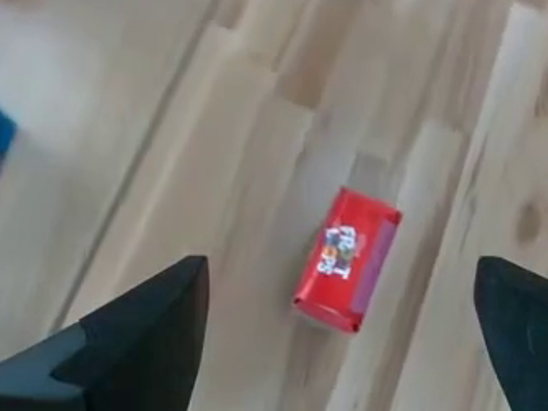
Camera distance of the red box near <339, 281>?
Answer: 29.0cm
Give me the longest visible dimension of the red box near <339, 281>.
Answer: 7.3cm
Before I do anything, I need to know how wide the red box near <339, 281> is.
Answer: 3.8cm
